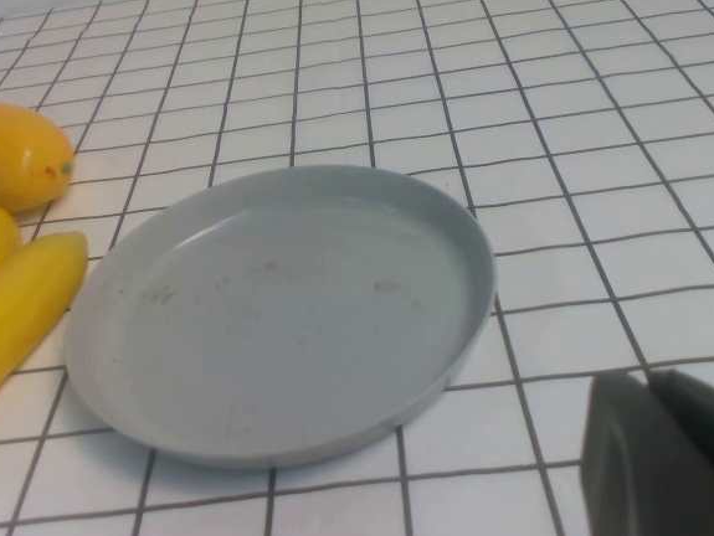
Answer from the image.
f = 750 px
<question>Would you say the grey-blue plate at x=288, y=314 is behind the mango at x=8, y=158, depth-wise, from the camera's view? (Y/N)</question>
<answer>N</answer>
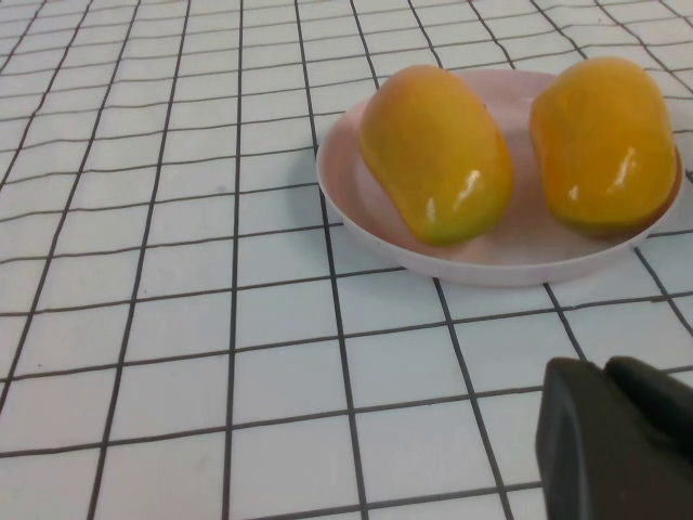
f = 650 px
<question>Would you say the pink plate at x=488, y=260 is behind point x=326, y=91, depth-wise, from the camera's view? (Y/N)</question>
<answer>N</answer>
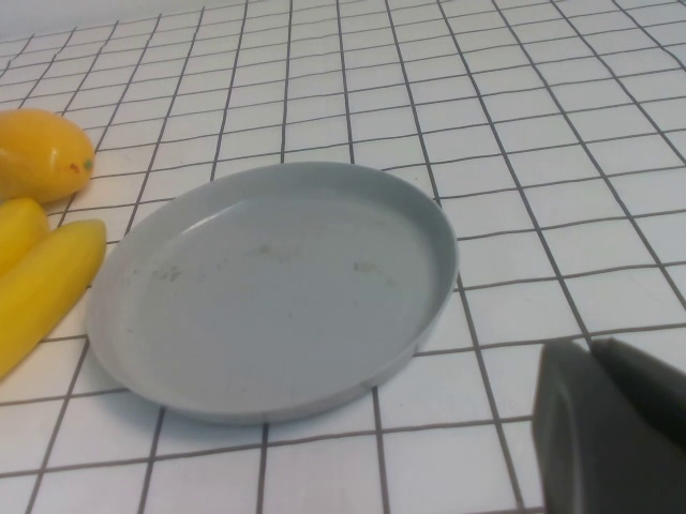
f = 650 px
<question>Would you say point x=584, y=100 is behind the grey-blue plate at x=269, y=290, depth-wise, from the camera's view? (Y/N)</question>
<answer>Y</answer>
